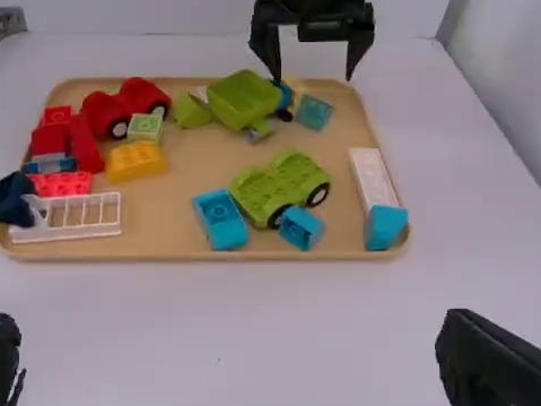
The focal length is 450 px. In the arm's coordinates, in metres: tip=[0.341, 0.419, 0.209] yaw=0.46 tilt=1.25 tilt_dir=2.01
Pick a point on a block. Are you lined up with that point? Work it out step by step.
Block: at (300, 227)
Where the gripper would land, going straight down: below the image
Error right in the image ≈ 0.070 m
Error up in the image ≈ 0.202 m
Image right, in the arm's axes = (cos(yaw), sin(yaw)) = (cos(0.46), sin(0.46)) = (0.896, 0.444)
Image up, in the arm's axes = (-sin(yaw), cos(yaw)) = (-0.444, 0.896)
Move = error right · image right + error up · image up = 0.070 · (0.896, 0.444) + 0.202 · (-0.444, 0.896) = (-0.027, 0.212) m
Goal = tip + move = (0.341, 0.419) + (-0.027, 0.212) = (0.314, 0.631) m
Length of the move = √((-0.027)² + 0.212²) = 0.214 m
Lined up (within 0.02 m)? 0.214 ≥ 0.02, so no
